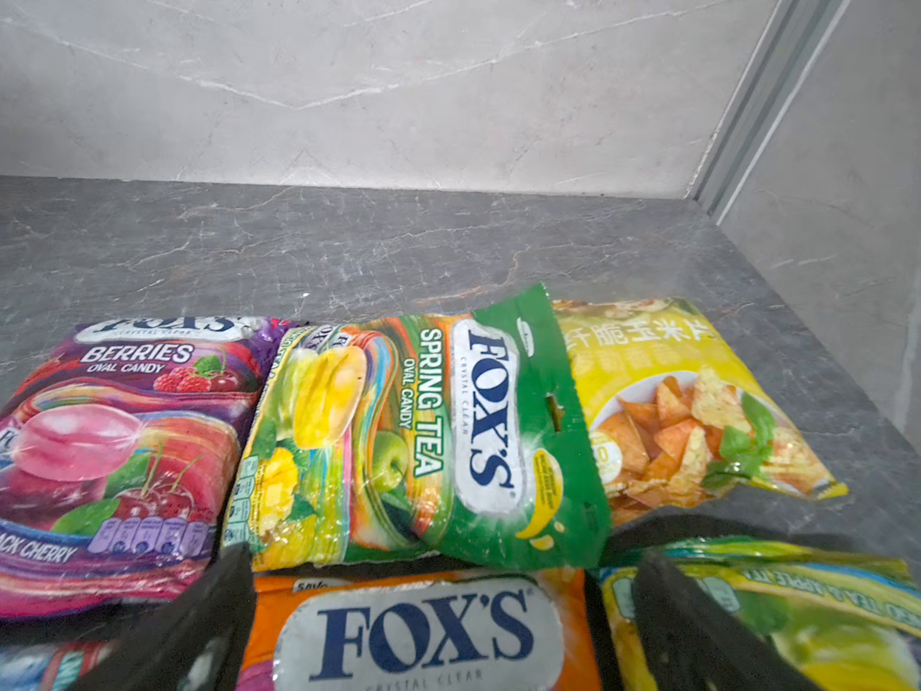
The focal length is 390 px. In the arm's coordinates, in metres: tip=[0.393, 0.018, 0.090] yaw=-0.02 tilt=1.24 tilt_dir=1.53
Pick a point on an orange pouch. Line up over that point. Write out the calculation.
Orange pouch: pixel (453, 629)
Spot straight below the gripper: (434, 624)
Error right in the picture ~ 0.007 m
Error up in the picture ~ -0.002 m
Picture right, in the arm's axes = (cos(yaw), sin(yaw)) = (cos(-0.02), sin(-0.02)) = (1.000, -0.020)
Picture up, in the arm's axes = (-sin(yaw), cos(yaw)) = (0.020, 1.000)
Move = error right * picture right + error up * picture up = 0.007 * (1.000, -0.020) + (-0.002) * (0.020, 1.000) = (0.007, -0.002) m
Goal = tip + move = (0.393, 0.018) + (0.007, -0.002) = (0.400, 0.016) m
Length of the move = sqrt(0.007**2 + (-0.002)**2) = 0.007 m
Lined up to begin with (within 0.02 m)? 0.007 < 0.02, so yes
